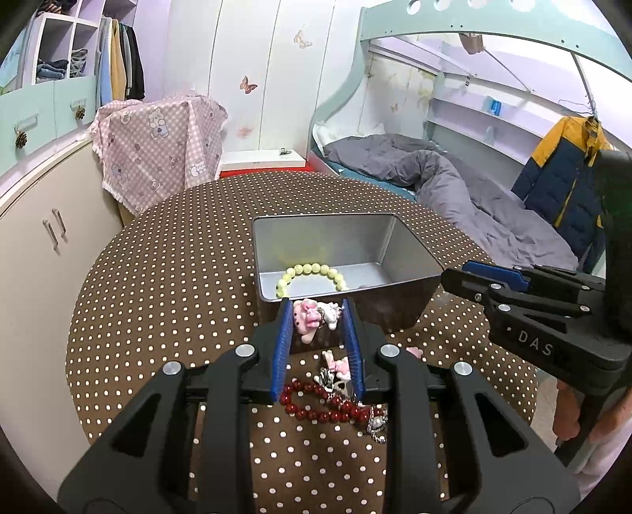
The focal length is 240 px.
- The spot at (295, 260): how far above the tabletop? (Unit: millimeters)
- It's 16 mm up.
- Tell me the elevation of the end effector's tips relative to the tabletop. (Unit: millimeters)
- The drop is 69 mm.
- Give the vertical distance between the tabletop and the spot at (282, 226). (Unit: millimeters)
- Its height is 57 mm.
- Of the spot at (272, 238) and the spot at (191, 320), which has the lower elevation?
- The spot at (191, 320) is lower.
